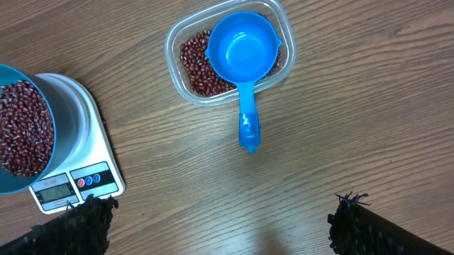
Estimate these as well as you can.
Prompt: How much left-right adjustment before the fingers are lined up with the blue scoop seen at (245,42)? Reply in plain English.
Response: Approximately 26 mm right.

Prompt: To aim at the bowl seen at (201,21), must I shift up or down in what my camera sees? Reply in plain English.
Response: Looks like up.

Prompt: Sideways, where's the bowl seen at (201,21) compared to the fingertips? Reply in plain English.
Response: It comes to 33 mm left.

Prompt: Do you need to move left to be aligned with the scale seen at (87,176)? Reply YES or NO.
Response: YES

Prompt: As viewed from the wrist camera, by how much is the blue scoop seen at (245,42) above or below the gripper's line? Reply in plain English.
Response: Move 44 mm up.

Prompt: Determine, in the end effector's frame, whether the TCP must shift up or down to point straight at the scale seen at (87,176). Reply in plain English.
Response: It's down in the gripper's frame.

